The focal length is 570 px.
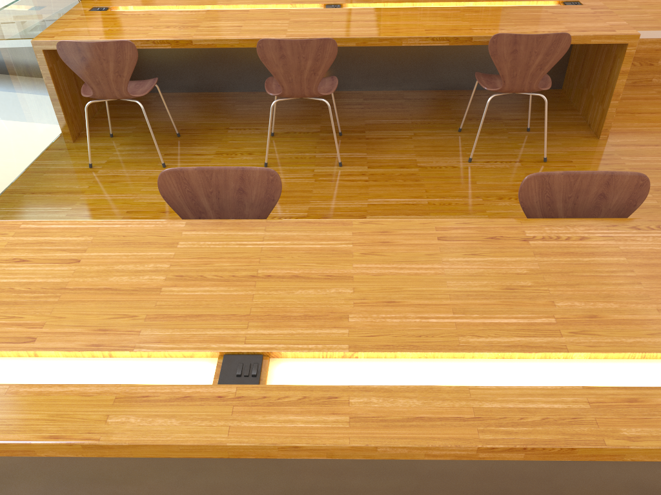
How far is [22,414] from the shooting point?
1184 mm

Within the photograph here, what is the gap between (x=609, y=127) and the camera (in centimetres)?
327

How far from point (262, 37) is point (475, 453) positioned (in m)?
2.50

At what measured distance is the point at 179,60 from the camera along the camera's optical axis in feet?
12.5

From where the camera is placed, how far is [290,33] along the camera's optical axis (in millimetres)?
3040

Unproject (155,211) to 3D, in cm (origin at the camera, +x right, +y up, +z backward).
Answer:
(-86, 18, -283)

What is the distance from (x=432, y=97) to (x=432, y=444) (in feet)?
10.1

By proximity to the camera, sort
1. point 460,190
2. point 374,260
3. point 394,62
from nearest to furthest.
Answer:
1. point 374,260
2. point 460,190
3. point 394,62

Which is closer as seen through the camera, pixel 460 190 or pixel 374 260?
pixel 374 260

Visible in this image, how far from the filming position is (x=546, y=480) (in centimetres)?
120

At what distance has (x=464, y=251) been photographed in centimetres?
158

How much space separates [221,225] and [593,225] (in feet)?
3.56

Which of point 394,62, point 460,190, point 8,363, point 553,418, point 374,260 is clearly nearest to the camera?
point 553,418

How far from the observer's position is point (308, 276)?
1.50 m

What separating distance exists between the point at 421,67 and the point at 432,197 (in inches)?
52.6

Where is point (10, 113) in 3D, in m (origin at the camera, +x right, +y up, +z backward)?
(-1.68, 0.70, -3.00)

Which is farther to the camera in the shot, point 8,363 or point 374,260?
point 374,260

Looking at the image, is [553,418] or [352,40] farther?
[352,40]

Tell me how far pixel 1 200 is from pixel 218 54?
164 cm

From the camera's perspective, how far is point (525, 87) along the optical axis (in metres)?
2.91

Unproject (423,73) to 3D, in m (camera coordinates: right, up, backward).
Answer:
(0.63, 1.17, -3.84)

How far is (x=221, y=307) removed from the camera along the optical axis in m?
1.42

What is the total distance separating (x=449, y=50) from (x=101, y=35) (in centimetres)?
212
